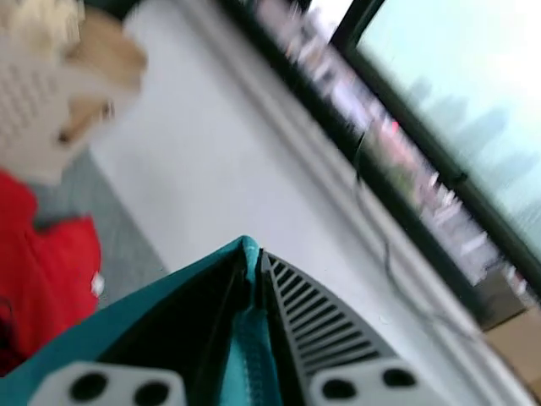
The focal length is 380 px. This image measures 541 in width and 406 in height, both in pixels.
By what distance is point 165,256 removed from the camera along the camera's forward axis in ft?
1.594

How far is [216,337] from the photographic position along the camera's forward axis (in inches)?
3.73

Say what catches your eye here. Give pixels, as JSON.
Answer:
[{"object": "red shirt", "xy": [42, 271]}, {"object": "teal shirt", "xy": [245, 337]}]

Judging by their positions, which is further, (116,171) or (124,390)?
(116,171)

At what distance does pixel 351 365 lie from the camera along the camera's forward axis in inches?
3.12

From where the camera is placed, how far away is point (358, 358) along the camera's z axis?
0.270 ft

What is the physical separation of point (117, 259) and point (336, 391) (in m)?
0.412

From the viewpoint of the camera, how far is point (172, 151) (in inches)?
18.40

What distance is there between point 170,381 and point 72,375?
0.059ft

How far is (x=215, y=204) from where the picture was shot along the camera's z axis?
45.7 cm

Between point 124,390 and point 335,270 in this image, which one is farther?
point 335,270

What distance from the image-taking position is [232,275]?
0.117m

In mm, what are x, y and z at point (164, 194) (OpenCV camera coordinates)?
(-124, -7, 477)

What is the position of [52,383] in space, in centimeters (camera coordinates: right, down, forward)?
(-3.8, 3.3, 6.9)

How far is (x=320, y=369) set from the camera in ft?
0.260

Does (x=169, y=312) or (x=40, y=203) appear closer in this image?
(x=169, y=312)

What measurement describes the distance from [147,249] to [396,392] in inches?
17.69
